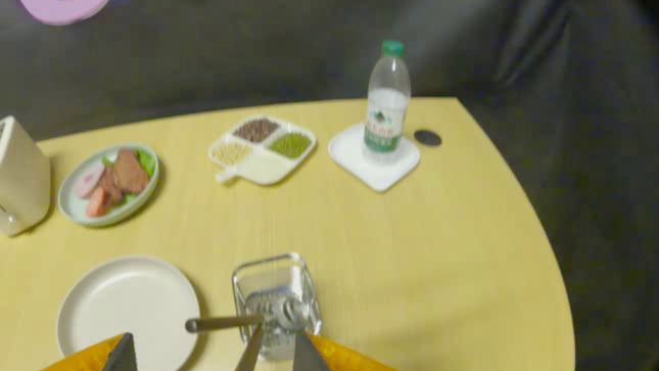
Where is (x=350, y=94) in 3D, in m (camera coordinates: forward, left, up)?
(0.784, -0.062, 0.247)

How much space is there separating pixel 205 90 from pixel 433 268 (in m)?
0.638

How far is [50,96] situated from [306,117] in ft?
2.172

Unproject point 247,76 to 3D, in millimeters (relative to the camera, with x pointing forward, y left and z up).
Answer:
(710, 170, 288)

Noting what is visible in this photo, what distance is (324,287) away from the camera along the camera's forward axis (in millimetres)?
395

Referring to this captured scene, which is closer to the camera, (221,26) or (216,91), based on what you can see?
(221,26)

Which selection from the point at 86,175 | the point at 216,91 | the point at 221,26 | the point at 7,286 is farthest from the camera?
the point at 216,91

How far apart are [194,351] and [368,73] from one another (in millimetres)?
713

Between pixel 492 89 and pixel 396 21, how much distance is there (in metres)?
0.336

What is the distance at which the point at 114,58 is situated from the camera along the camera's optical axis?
0.600m

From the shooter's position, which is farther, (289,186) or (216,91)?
(216,91)

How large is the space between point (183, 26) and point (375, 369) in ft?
2.409

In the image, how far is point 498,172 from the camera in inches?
22.47

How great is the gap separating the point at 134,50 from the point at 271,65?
0.312 metres

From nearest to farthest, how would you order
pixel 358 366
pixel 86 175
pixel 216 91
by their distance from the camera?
pixel 358 366, pixel 86 175, pixel 216 91

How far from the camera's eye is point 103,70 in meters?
0.611

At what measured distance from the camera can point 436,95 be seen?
80.5 centimetres

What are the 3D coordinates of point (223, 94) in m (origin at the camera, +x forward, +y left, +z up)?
(0.735, 0.237, 0.250)

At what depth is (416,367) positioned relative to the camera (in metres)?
0.320

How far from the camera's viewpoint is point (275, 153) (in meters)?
0.568

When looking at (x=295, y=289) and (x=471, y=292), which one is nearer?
(x=295, y=289)

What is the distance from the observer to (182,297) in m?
0.361

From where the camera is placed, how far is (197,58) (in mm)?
652
